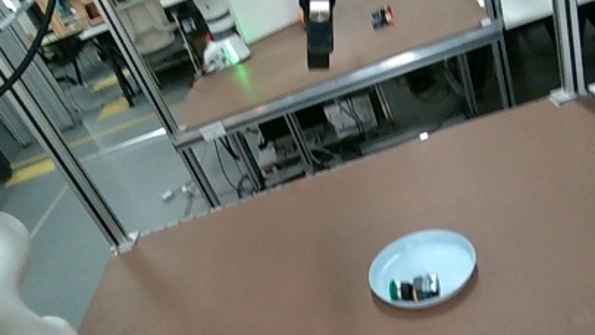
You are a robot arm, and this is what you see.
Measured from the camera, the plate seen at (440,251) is 0.996 meters away.
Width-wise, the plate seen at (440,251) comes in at 0.182 meters.
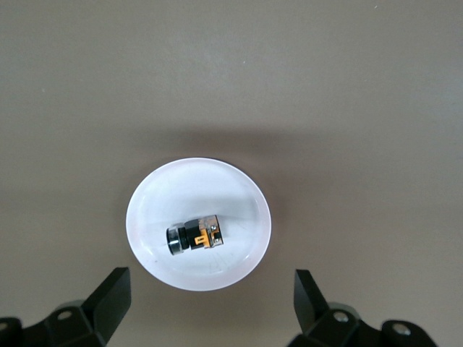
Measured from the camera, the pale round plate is 0.361 meters away.
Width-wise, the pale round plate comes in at 0.184 meters.
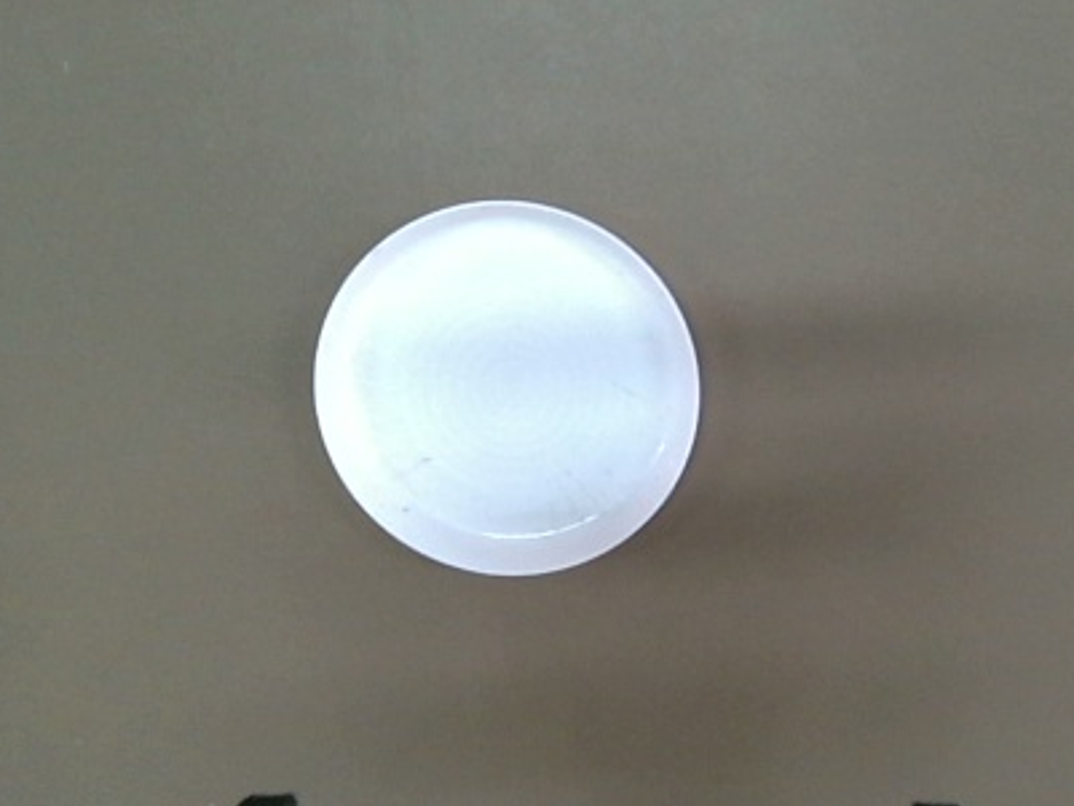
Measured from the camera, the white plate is 0.515 meters away.
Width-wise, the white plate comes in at 0.184 meters.
